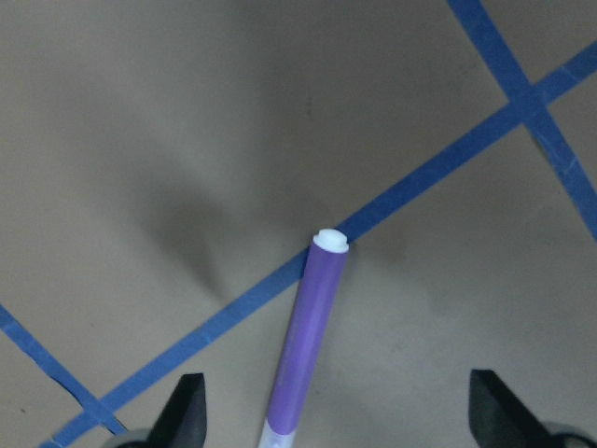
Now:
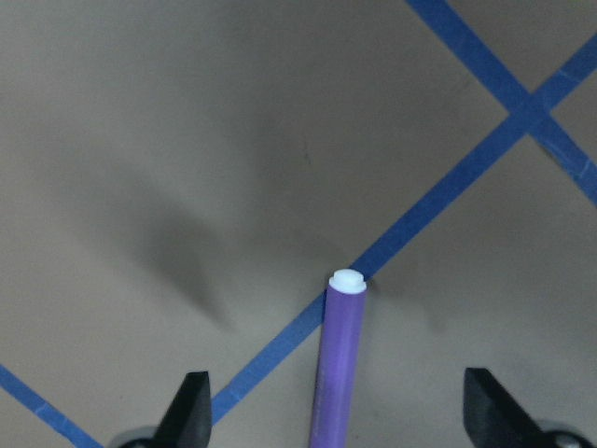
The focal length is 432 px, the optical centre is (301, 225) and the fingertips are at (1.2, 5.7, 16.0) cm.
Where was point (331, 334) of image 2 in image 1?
[308, 290]
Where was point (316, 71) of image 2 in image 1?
[330, 27]
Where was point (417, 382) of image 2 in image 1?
[382, 346]
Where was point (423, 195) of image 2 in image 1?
[415, 168]
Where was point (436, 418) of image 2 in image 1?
[394, 384]
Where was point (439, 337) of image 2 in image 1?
[409, 307]
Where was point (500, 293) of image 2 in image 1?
[472, 273]
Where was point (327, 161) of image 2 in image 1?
[329, 120]
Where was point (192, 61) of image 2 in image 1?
out of view
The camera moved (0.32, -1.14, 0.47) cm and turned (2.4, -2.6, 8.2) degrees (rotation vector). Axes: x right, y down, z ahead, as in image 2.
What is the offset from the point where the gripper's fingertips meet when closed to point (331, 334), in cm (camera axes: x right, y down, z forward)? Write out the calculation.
In image 1: (308, 290)
Lens distortion: small
Corrected for the turn = (308, 290) rotated by (-2.4, 2.6, -8.2) degrees = (338, 306)
Shift in y = 306 - 334 = -28 px
Pixels from centre = 306 - 225 = 81 px
Depth = (focal length · move down - pixels from centre · move ahead) / shift = (432 · (-1.14) - 81 · 0.47) / (-28) = (-492.48 - 38.07) / (-28) = -530.55 / (-28) = 18.9 cm
Right of the camera = (x - centre x) · depth / focal length = (331 - 301) · 18.9 / 432 = 1.3 cm
Down from the camera = (y - centre y) · depth / focal length = (334 - 225) · 18.9 / 432 = 4.8 cm
From the fingertips = (right, down, depth) - fingertips = (1.3, 4.8, 18.9) - (1.2, 5.7, 16.0) = (0.1, -0.9, 2.9) cm
Between the fingers? no
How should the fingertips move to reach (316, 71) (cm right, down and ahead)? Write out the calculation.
In image 1: (330, 27)
Lens distortion: small
Corrected for the turn = (330, 27) rotated by (-2.4, 2.6, -8.2) degrees = (322, 45)
Shift in y = 45 - 71 = -26 px
Pixels from centre = 45 - 225 = -180 px
Depth = (focal length · move down - pixels from centre · move ahead) / shift = (432 · (-1.14) - (-180) · 0.47) / (-26) = (-492.48 - (-84.6)) / (-26) = -407.88 / (-26) = 15.7 cm
Right of the camera = (x - centre x) · depth / focal length = (316 - 301) · 15.7 / 432 = 0.5 cm
Down from the camera = (y - centre y) · depth / focal length = (71 - 225) · 15.7 / 432 = -5.6 cm
From the fingertips = (right, down, depth) - fingertips = (0.5, -5.6, 15.7) - (1.2, 5.7, 16.0) = (-0.7, -11.3, -0.3) cm
Between the fingers? no
